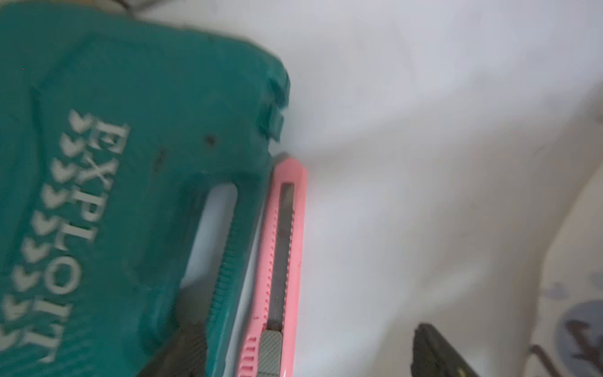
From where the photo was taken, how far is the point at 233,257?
0.173 metres

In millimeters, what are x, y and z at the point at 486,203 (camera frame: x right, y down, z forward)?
(124, 9, 202)

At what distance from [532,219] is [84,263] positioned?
0.268 metres

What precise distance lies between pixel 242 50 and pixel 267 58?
0.015 metres

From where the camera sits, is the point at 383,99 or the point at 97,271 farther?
the point at 383,99

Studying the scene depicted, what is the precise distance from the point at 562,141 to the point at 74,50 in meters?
0.318

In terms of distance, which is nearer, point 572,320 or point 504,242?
point 572,320

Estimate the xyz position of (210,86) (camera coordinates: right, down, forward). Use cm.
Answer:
(-5.1, -5.4, 16.7)

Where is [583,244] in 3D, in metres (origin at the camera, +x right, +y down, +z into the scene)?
(0.166, 0.030, 0.176)

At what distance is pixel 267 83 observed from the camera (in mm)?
168

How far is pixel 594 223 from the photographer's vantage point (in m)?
0.177

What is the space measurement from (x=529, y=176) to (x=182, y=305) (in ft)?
0.803

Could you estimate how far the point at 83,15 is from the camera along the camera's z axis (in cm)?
17.8

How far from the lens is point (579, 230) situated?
179mm

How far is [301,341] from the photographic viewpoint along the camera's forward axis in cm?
20.0

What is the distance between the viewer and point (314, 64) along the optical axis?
0.222 meters

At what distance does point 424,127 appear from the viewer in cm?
21.1

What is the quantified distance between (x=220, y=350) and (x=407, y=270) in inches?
4.76

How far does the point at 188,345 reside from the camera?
0.087m

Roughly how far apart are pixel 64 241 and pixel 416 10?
268mm

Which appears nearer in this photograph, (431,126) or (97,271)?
(97,271)
